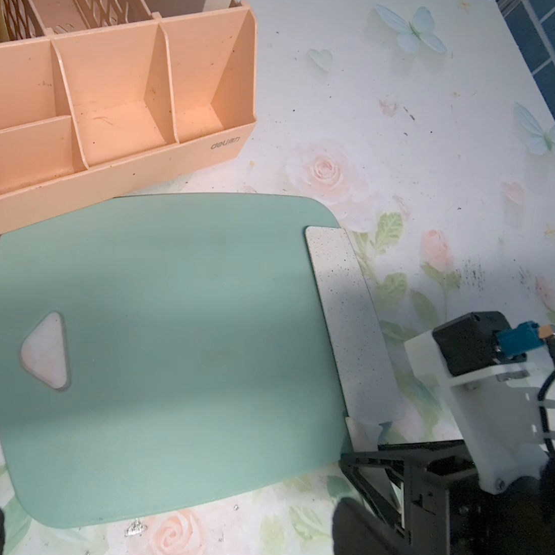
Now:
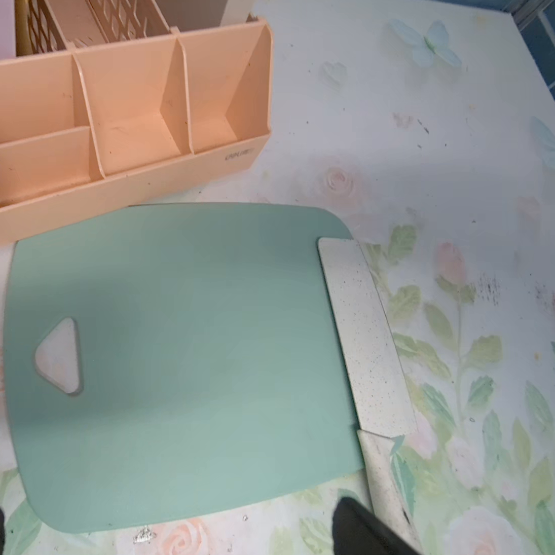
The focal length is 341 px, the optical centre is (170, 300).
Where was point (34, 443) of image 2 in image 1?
[23, 439]
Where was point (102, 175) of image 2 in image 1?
[85, 166]
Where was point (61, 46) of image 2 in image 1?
[39, 32]
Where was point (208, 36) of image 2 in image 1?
[191, 21]
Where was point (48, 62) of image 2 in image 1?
[26, 49]
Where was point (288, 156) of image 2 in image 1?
[275, 145]
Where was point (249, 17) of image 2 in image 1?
[232, 2]
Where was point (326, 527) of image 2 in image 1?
[317, 515]
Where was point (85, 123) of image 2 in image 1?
[66, 113]
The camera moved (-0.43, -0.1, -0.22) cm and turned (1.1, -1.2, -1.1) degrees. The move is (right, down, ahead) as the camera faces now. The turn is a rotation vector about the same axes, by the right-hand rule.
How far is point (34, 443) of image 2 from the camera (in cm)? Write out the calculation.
In image 1: (23, 439)
Lens distortion: small, but non-square pixels can throw off triangulation
Depth ~ 24.6 cm
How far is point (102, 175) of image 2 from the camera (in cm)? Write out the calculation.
In image 1: (85, 166)
Lens distortion: small, but non-square pixels can throw off triangulation
Depth ~ 26.1 cm
